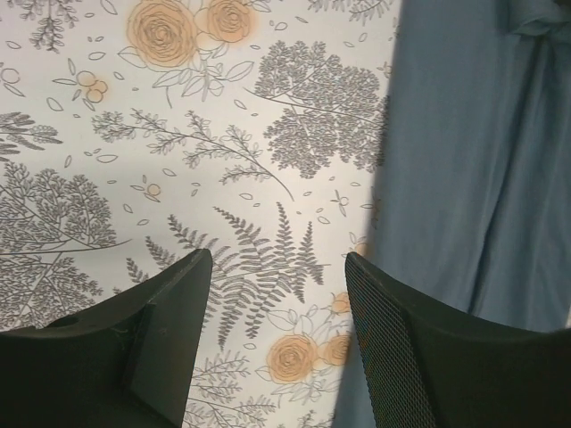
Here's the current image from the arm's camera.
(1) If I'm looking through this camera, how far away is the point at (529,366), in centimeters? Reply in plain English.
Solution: The estimated depth of the point at (529,366) from the camera is 4.4 centimeters.
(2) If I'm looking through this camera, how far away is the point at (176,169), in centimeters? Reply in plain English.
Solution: The estimated depth of the point at (176,169) from the camera is 21.9 centimeters.
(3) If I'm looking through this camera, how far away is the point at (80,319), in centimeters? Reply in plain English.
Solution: The estimated depth of the point at (80,319) from the camera is 7.6 centimeters.
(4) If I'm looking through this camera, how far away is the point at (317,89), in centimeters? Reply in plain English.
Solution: The estimated depth of the point at (317,89) from the camera is 23.7 centimeters.
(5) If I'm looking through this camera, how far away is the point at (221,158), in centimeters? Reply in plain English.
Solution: The estimated depth of the point at (221,158) from the camera is 22.6 centimeters.
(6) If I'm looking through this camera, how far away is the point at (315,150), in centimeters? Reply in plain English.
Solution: The estimated depth of the point at (315,150) from the camera is 24.3 centimeters.
